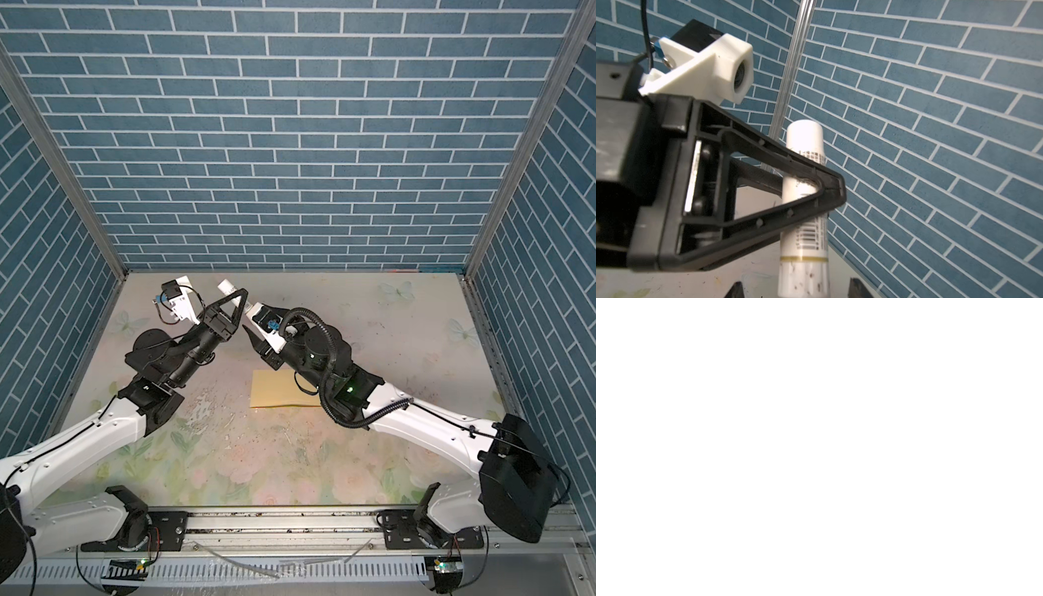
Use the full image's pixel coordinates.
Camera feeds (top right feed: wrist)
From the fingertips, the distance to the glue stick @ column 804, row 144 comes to 2.8 in.
